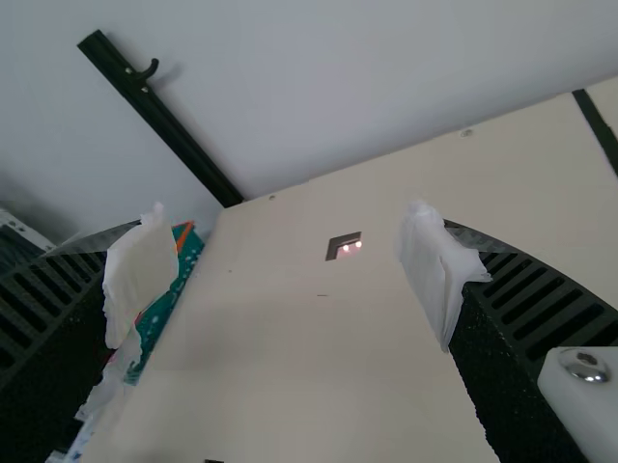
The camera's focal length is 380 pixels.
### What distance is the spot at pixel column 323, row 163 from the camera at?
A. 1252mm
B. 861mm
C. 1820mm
B

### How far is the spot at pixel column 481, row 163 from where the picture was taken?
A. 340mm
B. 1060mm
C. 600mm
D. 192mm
C

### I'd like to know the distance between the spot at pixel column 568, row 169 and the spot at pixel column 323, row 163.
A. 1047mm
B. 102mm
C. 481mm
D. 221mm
C

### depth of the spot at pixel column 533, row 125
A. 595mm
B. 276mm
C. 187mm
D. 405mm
A

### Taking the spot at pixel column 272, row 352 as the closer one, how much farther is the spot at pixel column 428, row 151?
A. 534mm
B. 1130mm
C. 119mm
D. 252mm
C

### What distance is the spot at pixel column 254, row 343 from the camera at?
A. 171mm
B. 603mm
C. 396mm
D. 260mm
B

